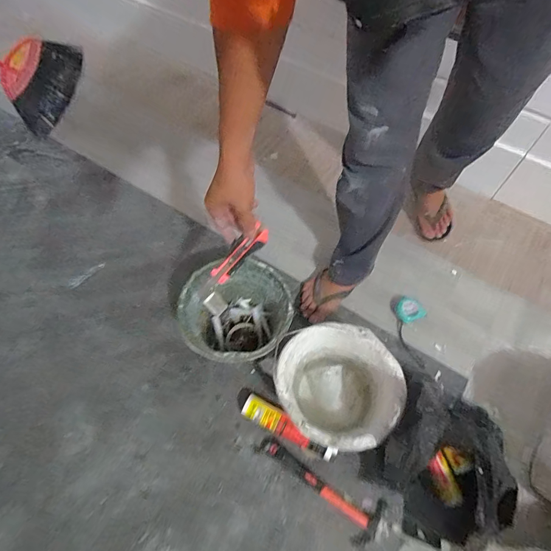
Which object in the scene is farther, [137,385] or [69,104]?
[69,104]

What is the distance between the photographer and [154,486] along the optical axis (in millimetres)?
782

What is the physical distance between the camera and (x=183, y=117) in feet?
4.804

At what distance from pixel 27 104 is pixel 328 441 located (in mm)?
1346

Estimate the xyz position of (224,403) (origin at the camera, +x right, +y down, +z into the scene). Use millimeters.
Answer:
(-122, 304, 876)

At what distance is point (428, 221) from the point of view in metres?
1.099

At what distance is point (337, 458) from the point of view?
81.4 cm

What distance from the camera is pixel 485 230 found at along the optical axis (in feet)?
3.766

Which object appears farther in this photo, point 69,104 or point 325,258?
point 69,104

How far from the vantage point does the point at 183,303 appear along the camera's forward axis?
2.693ft

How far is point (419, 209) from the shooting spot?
1.097m

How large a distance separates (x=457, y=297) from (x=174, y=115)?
1.221 meters

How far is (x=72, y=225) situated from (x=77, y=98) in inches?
20.95

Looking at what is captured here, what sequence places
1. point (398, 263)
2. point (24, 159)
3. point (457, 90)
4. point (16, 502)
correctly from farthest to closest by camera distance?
1. point (24, 159)
2. point (398, 263)
3. point (16, 502)
4. point (457, 90)

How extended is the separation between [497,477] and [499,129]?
0.615m

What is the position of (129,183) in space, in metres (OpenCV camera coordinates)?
(-0.501, -0.315, 1.268)

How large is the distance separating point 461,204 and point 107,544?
1271 millimetres

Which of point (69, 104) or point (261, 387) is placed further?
point (69, 104)

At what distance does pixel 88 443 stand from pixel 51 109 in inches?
42.72

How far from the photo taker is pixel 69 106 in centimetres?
129.2

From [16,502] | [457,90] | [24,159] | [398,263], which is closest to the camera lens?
[457,90]

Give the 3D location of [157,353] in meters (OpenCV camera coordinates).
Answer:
(-0.296, 0.197, 0.929)

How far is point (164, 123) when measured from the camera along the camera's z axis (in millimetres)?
1446
